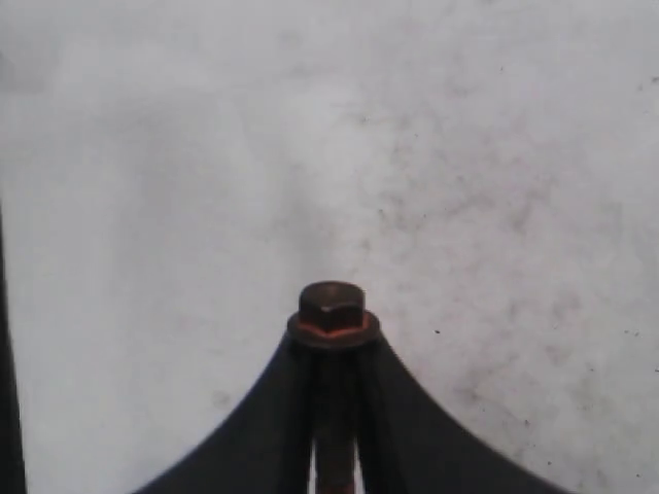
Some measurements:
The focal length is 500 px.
The camera sees the bolt located at [333, 308] at a depth of 10.2 cm.
The camera sees point [626, 57] at a depth of 29.1 cm.
The camera sees point [265, 152] at a depth of 30.8 cm.
The camera sees point [286, 472] at a depth of 6.4 cm.
The camera sees point [434, 269] at a depth of 28.5 cm.
The camera sees point [310, 269] at a depth of 29.3 cm.
